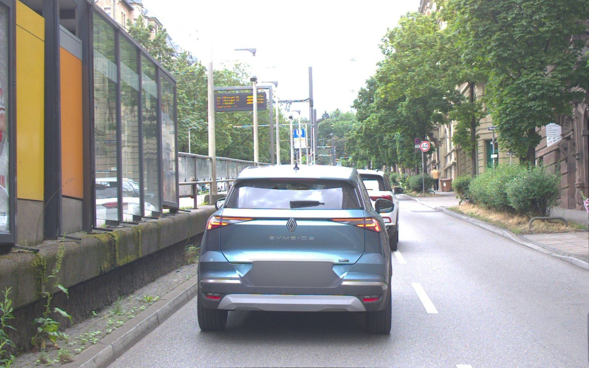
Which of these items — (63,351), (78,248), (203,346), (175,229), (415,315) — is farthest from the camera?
(175,229)

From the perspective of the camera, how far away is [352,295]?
8.58m

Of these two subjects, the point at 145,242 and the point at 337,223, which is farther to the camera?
the point at 145,242

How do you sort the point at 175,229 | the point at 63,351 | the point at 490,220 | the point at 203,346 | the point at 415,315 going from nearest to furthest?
the point at 63,351 → the point at 203,346 → the point at 415,315 → the point at 175,229 → the point at 490,220

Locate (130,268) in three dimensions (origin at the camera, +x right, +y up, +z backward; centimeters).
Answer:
(-166, -90, -1077)

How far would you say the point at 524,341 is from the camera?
31.7ft

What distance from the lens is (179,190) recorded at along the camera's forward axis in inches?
581

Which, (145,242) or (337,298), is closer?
(337,298)

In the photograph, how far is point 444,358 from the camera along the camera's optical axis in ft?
28.6

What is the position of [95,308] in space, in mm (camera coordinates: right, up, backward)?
(-1785, -1161, -9544)

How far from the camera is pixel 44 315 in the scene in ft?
26.0

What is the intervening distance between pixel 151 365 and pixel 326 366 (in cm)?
136

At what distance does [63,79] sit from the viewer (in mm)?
9145

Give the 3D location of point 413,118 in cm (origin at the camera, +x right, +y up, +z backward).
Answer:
(724, 367, -6274)

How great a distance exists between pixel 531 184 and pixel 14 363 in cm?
1883

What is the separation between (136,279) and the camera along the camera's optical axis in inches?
441

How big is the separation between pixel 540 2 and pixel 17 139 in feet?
62.5

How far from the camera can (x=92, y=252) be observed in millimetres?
9110

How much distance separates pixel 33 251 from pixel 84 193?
205cm

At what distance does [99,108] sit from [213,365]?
126 inches

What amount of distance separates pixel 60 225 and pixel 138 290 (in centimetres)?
240

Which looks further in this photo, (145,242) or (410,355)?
(145,242)

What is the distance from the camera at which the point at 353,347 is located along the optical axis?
904 cm
